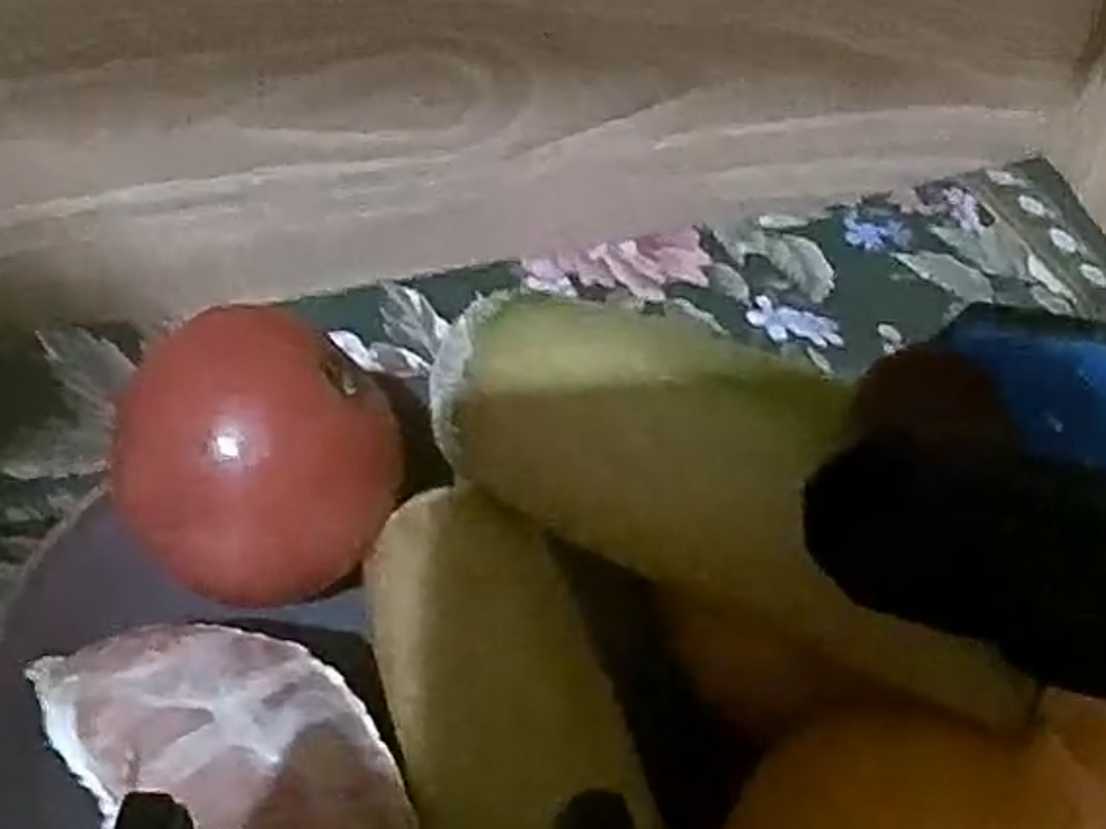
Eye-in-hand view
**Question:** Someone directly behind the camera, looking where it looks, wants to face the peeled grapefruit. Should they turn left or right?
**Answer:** left

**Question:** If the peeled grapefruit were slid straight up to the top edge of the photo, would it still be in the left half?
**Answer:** yes

